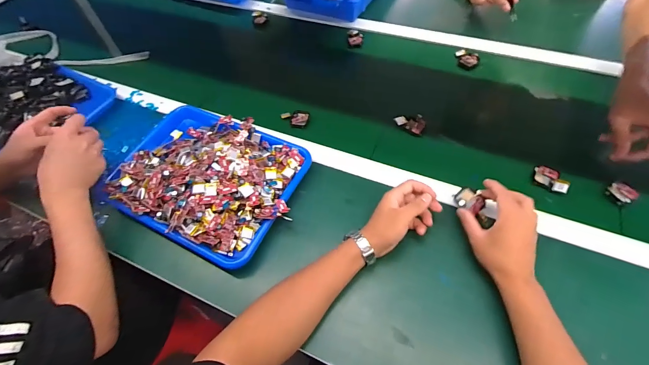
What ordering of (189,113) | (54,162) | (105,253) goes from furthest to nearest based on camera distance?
(189,113)
(105,253)
(54,162)

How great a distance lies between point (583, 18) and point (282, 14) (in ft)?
2.629

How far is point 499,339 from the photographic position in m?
0.408

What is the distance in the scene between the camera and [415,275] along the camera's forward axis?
1.550ft

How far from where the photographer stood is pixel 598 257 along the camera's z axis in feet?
1.466

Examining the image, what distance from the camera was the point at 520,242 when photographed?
418mm

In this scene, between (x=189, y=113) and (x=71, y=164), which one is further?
(x=189, y=113)

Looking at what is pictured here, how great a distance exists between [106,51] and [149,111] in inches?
36.25

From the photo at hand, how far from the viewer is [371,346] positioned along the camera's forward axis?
1.421 feet

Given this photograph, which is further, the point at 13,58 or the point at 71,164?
the point at 13,58

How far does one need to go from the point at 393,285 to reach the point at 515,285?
0.512 ft

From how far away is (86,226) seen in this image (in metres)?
0.490

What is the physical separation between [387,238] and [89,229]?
454 mm

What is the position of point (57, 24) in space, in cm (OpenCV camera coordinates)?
(-90.9, -53.9, 109.0)

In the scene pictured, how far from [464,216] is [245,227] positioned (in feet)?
1.112

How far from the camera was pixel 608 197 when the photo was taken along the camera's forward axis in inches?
20.26

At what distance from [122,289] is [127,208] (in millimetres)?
133

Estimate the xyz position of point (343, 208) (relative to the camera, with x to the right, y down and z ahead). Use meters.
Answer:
(0.037, 0.050, 0.609)

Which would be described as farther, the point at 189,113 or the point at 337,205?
the point at 189,113

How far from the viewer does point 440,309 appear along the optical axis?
0.444 metres

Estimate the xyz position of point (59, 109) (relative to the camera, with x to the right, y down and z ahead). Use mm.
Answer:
(-469, -130, 567)

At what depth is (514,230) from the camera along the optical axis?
1.374 feet

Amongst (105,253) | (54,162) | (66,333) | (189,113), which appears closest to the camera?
(66,333)
